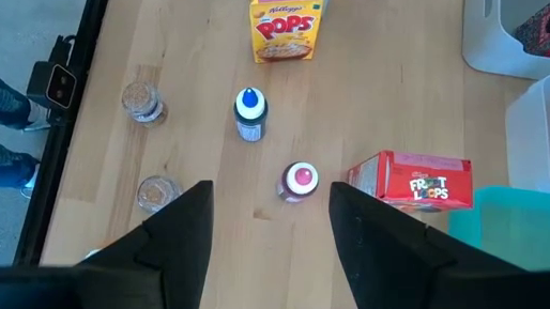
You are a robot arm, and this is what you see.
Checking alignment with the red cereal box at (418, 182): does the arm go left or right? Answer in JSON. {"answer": "right"}
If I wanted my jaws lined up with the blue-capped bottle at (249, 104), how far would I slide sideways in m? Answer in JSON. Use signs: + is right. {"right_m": -0.004}
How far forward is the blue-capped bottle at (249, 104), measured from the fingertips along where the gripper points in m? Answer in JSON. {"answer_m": 0.218}
